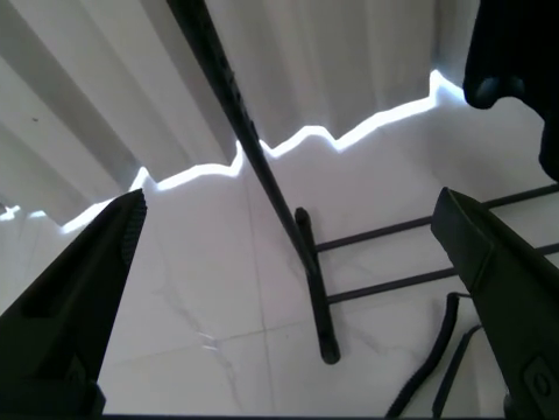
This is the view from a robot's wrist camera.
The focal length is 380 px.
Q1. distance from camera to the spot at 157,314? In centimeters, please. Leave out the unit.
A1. 97.0

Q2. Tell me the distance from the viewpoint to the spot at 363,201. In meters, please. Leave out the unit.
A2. 1.022

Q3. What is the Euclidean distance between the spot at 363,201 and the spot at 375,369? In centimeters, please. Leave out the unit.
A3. 41.9

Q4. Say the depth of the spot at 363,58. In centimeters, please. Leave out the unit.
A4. 97.2

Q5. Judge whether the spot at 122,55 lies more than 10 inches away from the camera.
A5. yes

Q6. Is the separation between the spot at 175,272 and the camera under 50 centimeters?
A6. no

